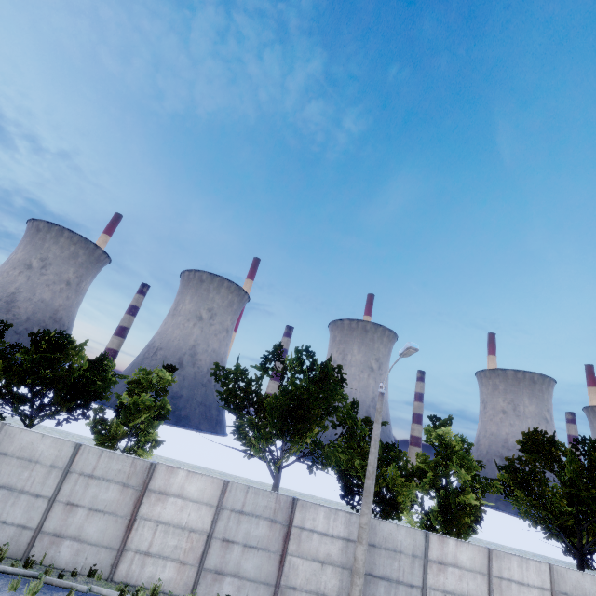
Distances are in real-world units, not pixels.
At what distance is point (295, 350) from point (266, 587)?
31.1 feet

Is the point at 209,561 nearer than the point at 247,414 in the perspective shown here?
Yes

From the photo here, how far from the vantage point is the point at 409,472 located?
16.3m

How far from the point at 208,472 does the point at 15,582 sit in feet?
82.8

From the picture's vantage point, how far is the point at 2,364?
53.4 ft

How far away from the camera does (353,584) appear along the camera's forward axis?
10.3 m

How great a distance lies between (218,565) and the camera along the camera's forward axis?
10953mm

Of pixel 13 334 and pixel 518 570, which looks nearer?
pixel 518 570

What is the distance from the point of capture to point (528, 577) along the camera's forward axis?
12.6 m

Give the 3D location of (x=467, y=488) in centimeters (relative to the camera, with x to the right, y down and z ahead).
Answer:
(809, 911, 1426)

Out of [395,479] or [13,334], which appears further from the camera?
[13,334]

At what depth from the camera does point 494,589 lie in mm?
12242

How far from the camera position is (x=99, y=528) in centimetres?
1070

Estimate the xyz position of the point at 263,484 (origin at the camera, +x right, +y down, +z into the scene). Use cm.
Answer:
(-391, 2089, 3334)

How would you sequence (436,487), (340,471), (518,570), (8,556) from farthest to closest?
(340,471) > (436,487) > (518,570) > (8,556)

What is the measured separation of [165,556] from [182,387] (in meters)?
73.5

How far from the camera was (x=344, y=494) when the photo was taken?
57.4 feet

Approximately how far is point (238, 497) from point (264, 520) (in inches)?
52.1

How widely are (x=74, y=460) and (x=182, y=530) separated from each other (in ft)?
16.0

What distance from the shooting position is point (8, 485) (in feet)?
35.0

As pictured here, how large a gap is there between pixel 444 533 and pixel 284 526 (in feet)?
28.0

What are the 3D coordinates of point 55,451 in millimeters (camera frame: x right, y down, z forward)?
(-9133, 5767, 11219)

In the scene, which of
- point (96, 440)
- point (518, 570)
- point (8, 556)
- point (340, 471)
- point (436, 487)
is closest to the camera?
point (8, 556)
